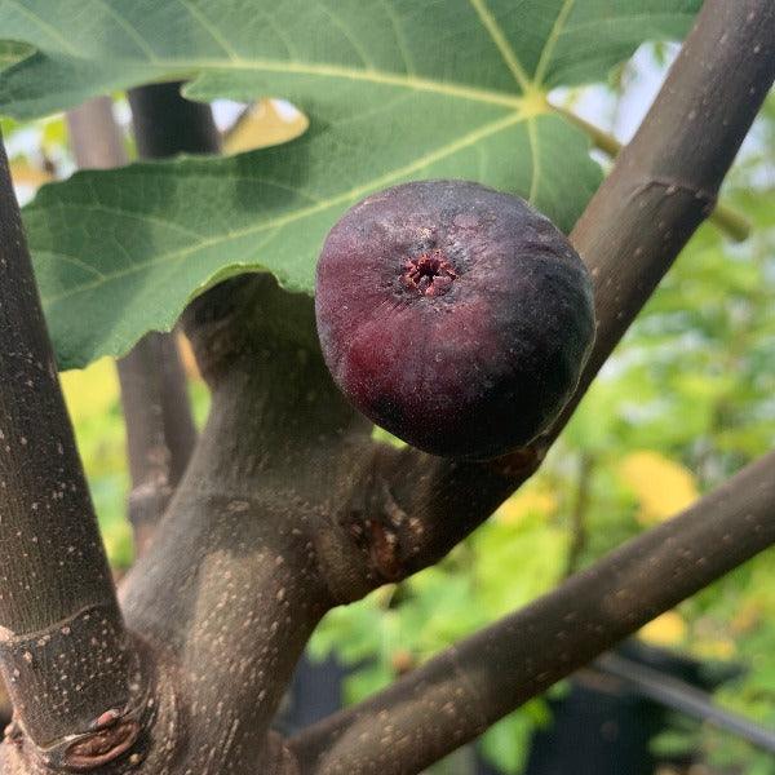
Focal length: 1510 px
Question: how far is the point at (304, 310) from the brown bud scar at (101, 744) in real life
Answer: roughly 9.5 centimeters

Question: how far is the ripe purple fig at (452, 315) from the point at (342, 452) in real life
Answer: roughly 6.3 centimeters

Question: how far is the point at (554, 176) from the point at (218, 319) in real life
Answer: roughly 7.6 centimeters

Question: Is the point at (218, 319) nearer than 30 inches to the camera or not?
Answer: yes

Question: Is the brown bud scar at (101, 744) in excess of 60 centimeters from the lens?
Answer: no

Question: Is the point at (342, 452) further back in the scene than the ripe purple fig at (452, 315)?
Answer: yes

